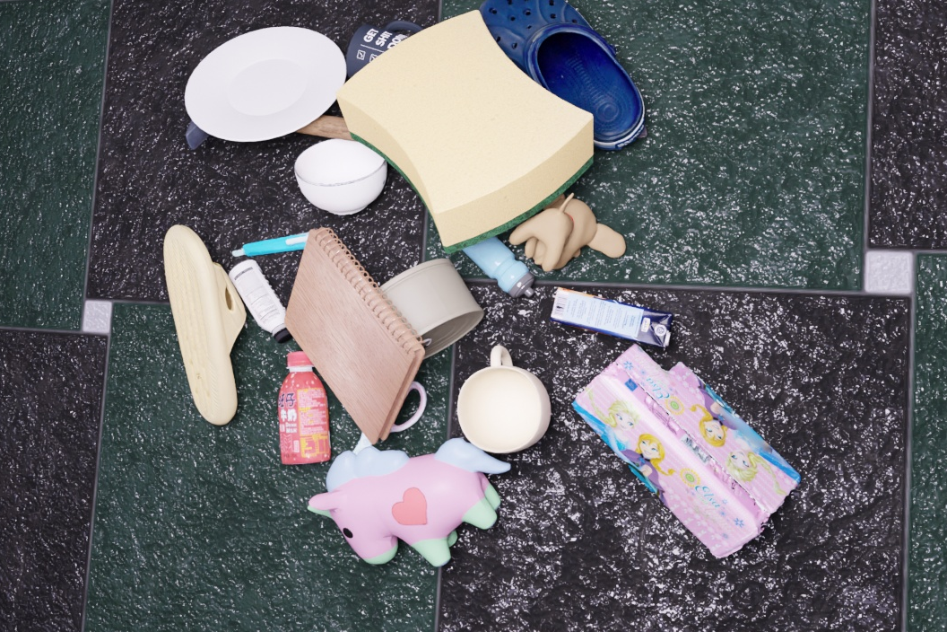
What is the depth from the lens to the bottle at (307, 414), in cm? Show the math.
Opposite edges: (300, 351), (305, 463)
True span parallel to the image plane ~ 14.1 cm
Apparent span = sqrt((305 - 300)**2 + (463 - 351)**2) = 112 px
Focal length ~ 820 px
Depth = focal length * true span / apparent span = 820 * 14.1 / 112 = 103.2 cm
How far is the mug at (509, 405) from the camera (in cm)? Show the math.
Opposite edges: (467, 379), (540, 439)
True span parallel to the image plane ~ 10.8 cm
Apparent span = sqrt((540 - 467)**2 + (439 - 379)**2) = 94 px
Depth = focal length * true span / apparent span = 820 * 10.8 / 94 = 94.2 cm
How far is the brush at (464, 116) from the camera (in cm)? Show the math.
Opposite edges: (402, 40), (540, 209)
True span parallel to the image plane ~ 24.2 cm
Apparent span = sqrt((540 - 402)**2 + (209 - 40)**2) = 218 px
Depth = focal length * true span / apparent span = 820 * 24.2 / 218 = 91.0 cm
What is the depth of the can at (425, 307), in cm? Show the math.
Opposite edges: (408, 269), (456, 341)
True span parallel to the image plane ~ 10.1 cm
Apparent span = sqrt((456 - 408)**2 + (341 - 269)**2) = 87 px
Depth = focal length * true span / apparent span = 820 * 10.1 / 87 = 95.2 cm
